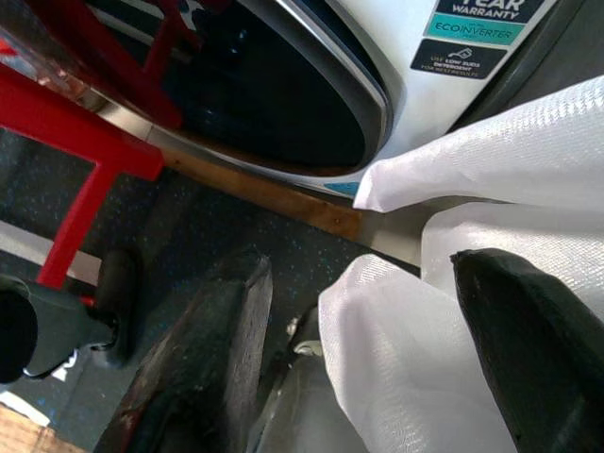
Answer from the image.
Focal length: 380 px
Measured from the camera, point x=41, y=159 is 66.6 cm away.
Checking point x=281, y=185 against point x=546, y=355, the one with less depth is point x=546, y=355.
Point x=312, y=185 lies at roughly 65.1 cm from the camera.
The 3D distance between point x=281, y=185 and point x=19, y=221 comes to 46.9 cm.
In this image, the depth of point x=19, y=221 is roughly 66.2 cm.
The estimated depth of point x=173, y=287 from the camera is 64.4 cm.
The camera depth at point x=206, y=168 is 70.7 cm.
Measured point to point, point x=41, y=159 and point x=173, y=287 are 33.0 cm apart.
